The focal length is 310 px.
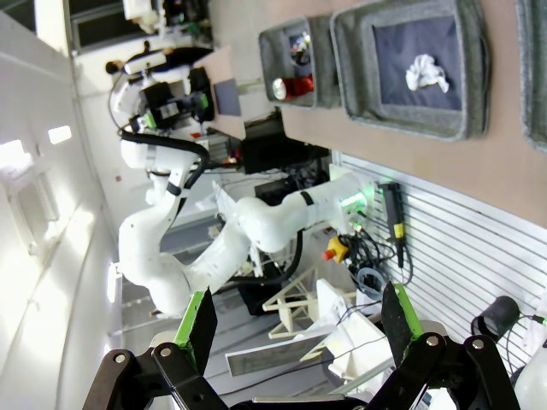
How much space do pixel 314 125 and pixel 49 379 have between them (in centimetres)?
232.6

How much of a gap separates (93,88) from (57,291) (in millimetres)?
4295

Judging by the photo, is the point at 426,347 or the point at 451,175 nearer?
the point at 426,347

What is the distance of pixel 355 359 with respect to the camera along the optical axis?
3.604 feet

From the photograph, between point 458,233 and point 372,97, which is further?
point 458,233

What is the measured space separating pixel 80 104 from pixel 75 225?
2.913m

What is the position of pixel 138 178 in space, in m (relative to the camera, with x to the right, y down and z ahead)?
(-2.602, -0.668, 5.754)

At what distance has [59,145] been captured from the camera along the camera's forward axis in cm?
346.4

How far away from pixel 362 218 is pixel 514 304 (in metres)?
0.543

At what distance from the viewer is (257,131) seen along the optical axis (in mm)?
2103

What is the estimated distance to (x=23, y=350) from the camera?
4.676ft

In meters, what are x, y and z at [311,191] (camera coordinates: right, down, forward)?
(0.122, -0.065, 0.958)

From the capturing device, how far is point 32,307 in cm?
177.2

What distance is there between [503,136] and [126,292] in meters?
5.120

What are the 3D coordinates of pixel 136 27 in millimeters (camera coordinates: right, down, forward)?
(-2570, -3520, 4827)

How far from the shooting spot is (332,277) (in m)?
2.817

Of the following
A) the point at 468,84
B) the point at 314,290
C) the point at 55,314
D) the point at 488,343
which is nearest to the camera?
the point at 488,343

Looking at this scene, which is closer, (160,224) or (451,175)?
(451,175)

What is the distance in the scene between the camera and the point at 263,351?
0.892 metres

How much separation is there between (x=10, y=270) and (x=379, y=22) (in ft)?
8.069

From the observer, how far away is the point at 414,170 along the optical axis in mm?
564

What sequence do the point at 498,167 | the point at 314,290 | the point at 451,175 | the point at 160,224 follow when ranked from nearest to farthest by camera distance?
the point at 498,167 → the point at 451,175 → the point at 160,224 → the point at 314,290

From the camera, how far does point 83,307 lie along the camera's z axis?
280.8 centimetres
